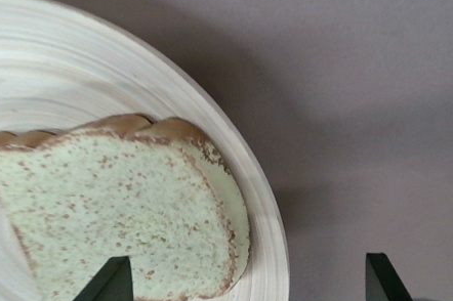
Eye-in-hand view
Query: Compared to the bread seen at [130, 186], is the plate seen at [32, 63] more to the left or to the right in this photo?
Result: left
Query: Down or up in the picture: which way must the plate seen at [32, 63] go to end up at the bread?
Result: down
